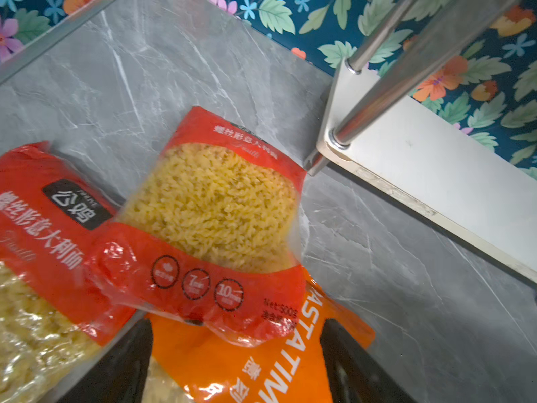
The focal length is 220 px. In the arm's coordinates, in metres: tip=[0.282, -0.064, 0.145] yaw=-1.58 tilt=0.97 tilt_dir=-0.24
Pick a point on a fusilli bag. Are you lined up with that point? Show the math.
Fusilli bag: pixel (193, 258)
Going straight down, the gripper lands at: (200, 331)
Error right in the image ≈ -0.011 m
Error up in the image ≈ 0.048 m
Image right, in the arm's axes = (cos(yaw), sin(yaw)) = (cos(-1.58), sin(-1.58)) = (-0.009, -1.000)
Image up, in the arm's axes = (-sin(yaw), cos(yaw)) = (1.000, -0.009)
Move = error right × image right + error up × image up = -0.011 × (-0.009, -1.000) + 0.048 × (1.000, -0.009) = (0.048, 0.011) m
Target = tip + move = (0.282, -0.064) + (0.048, 0.011) = (0.330, -0.053) m
Length of the move = √(0.048² + 0.011²) = 0.049 m
Lined up (within 0.02 m)? 0.049 ≥ 0.02, so no
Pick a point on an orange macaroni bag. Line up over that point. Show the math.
Orange macaroni bag: pixel (276, 372)
Going straight down, the gripper lands at: (200, 331)
Error right in the image ≈ 0.057 m
Error up in the image ≈ -0.026 m
Image right, in the arm's axes = (cos(yaw), sin(yaw)) = (cos(-1.58), sin(-1.58)) = (-0.009, -1.000)
Image up, in the arm's axes = (-sin(yaw), cos(yaw)) = (1.000, -0.009)
Move = error right × image right + error up × image up = 0.057 × (-0.009, -1.000) + (-0.026) × (1.000, -0.009) = (-0.027, -0.057) m
Target = tip + move = (0.282, -0.064) + (-0.027, -0.057) = (0.255, -0.121) m
Length of the move = √((-0.027)² + (-0.057)²) = 0.063 m
Lined up already (within 0.02 m)? 0.063 ≥ 0.02, so no
